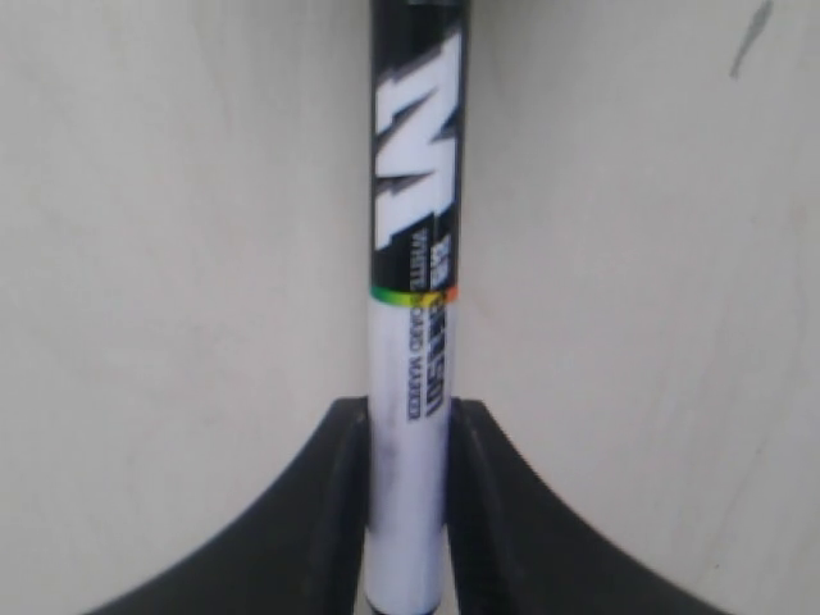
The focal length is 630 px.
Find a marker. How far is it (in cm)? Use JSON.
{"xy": [419, 37], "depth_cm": 7.9}
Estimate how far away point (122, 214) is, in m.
0.13
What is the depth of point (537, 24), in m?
0.12
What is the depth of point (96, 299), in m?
0.14
